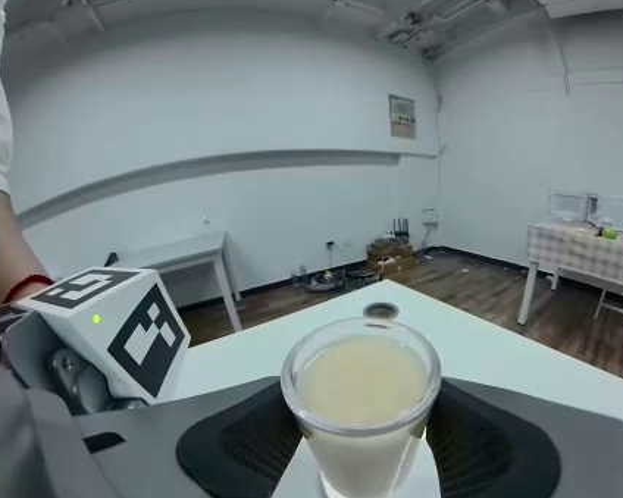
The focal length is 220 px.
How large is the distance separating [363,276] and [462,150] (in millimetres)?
2010

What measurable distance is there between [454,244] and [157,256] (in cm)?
319.3

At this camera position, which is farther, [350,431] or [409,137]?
[409,137]

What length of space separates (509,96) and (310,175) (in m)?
2.312

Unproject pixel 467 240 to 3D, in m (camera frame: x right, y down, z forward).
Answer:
(1.989, -0.143, 2.394)

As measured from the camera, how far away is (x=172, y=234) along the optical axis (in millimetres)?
1942

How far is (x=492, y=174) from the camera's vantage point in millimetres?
1919

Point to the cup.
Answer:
(360, 417)

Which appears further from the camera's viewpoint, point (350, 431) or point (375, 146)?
point (375, 146)

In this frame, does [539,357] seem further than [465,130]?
No

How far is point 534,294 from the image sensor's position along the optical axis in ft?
4.271

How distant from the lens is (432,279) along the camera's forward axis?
6.593ft

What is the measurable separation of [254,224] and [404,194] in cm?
178.3

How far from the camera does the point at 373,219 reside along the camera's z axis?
2.513 metres

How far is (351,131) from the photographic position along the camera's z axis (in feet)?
7.125

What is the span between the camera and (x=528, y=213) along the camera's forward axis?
1612 millimetres

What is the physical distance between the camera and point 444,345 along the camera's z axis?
0.801 feet

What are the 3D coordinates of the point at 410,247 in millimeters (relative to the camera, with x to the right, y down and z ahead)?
(1160, -27, 2436)
